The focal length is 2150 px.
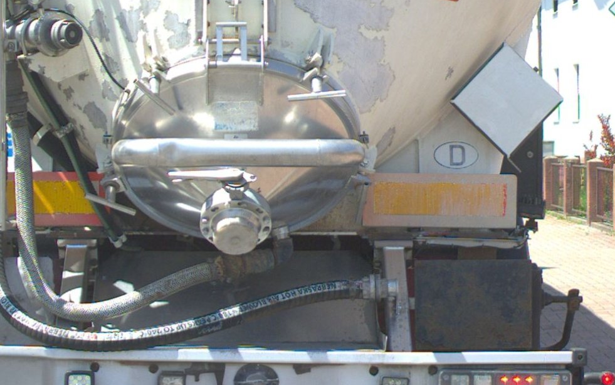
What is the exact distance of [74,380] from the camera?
7.03 m

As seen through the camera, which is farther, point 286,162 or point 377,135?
point 377,135

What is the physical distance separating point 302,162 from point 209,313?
1.07 meters

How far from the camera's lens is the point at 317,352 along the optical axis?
748cm

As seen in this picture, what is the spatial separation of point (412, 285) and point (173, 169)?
4.41 ft

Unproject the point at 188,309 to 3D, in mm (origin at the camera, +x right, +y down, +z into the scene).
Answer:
(-419, 409, 7553)

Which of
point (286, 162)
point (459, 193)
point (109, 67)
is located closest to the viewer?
point (286, 162)

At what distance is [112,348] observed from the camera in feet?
22.8

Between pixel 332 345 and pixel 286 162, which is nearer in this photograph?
pixel 286 162

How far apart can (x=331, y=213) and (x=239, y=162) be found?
884mm

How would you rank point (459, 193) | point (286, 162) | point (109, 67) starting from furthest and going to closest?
point (459, 193) → point (109, 67) → point (286, 162)

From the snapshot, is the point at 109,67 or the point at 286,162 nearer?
the point at 286,162

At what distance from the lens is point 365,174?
6823 mm

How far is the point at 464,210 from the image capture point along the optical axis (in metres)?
7.63

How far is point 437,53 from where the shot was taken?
289 inches

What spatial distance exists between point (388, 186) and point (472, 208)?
31cm

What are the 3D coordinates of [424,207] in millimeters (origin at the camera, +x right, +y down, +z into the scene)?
(415, 53, 7600)

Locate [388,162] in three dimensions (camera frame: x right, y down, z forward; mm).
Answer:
(281, -104, 7441)

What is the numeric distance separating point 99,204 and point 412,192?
111 cm

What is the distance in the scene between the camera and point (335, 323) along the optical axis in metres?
7.66

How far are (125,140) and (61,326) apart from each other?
0.66 m

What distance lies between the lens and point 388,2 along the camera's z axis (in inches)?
279

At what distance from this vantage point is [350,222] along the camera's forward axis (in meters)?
7.63
